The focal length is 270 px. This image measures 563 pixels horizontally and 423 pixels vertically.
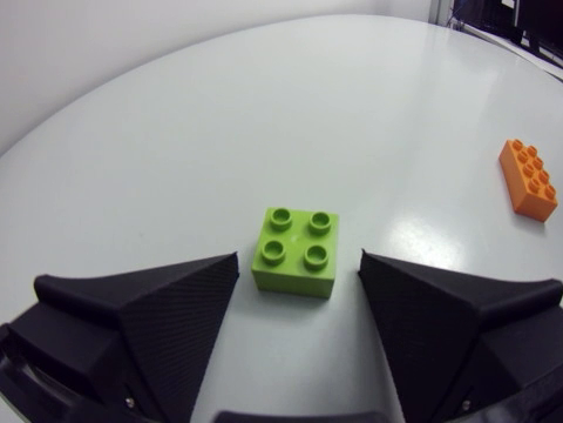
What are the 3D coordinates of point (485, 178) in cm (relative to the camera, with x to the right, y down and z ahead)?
(14.3, -2.1, 14.7)

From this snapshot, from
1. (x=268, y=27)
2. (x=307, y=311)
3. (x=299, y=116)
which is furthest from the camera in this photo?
(x=268, y=27)

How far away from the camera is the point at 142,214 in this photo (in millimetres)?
144

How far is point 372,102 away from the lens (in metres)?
0.21

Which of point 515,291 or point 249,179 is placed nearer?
point 515,291

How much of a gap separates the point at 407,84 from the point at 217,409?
0.32 m

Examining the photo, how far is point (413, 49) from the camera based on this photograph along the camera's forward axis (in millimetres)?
351

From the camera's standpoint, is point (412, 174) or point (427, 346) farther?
point (412, 174)

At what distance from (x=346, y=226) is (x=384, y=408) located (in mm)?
88

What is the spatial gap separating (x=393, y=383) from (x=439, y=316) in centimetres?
4.6

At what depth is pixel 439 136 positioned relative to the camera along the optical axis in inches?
7.01

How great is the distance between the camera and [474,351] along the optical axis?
4.0 cm

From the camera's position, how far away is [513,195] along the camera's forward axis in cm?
13.0

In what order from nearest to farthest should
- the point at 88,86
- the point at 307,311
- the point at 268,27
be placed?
the point at 307,311 → the point at 88,86 → the point at 268,27

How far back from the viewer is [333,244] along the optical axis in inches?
4.11

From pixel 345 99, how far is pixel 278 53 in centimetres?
16.3

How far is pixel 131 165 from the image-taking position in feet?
0.57

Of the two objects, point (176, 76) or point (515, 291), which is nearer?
point (515, 291)

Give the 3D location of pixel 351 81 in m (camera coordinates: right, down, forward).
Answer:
(0.071, -0.133, 0.245)

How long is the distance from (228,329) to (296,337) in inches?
1.09

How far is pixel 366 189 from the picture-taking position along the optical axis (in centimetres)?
14.6

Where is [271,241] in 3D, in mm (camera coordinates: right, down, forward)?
(-4, 11, 102)

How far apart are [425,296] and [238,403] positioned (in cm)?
7.6
